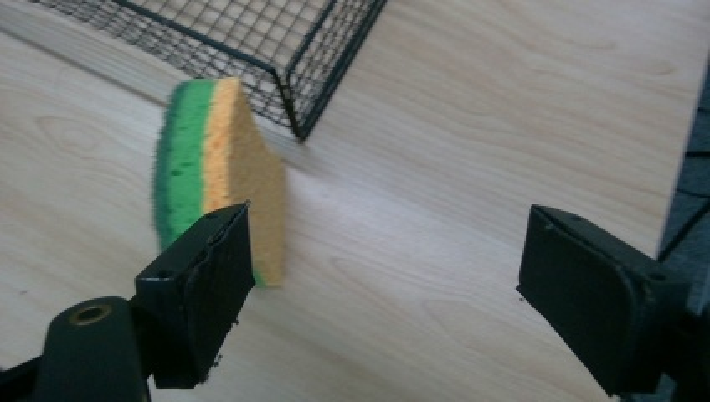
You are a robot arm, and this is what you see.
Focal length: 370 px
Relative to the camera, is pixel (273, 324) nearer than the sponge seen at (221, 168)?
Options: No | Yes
No
